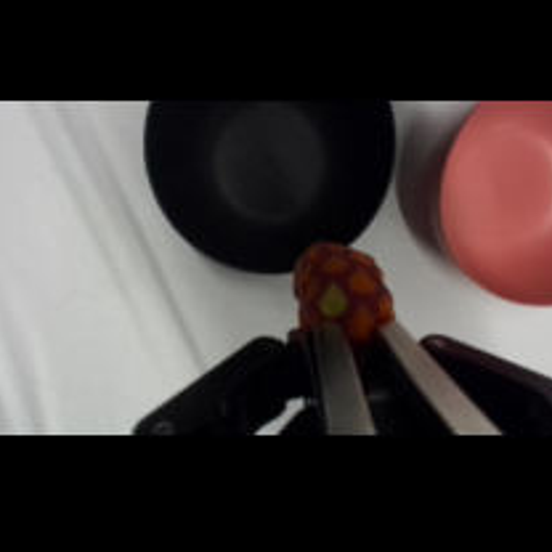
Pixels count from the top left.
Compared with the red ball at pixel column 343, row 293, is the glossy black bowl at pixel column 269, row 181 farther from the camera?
Yes
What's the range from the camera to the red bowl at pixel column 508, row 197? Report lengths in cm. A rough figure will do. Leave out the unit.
29
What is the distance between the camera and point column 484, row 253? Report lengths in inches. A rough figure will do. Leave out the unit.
12
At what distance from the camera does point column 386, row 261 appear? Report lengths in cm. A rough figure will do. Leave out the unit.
30
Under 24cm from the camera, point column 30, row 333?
No
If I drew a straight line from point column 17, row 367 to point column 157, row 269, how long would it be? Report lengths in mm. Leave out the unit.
176
